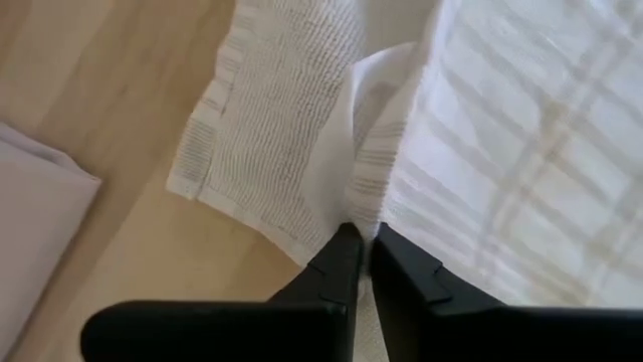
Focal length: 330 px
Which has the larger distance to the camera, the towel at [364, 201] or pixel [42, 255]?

pixel [42, 255]

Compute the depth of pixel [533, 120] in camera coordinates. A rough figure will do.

0.15 meters

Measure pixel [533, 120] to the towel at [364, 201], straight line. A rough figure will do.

0.10 meters

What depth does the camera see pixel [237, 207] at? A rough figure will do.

0.13 meters

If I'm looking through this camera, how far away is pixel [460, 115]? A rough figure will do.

0.14 meters

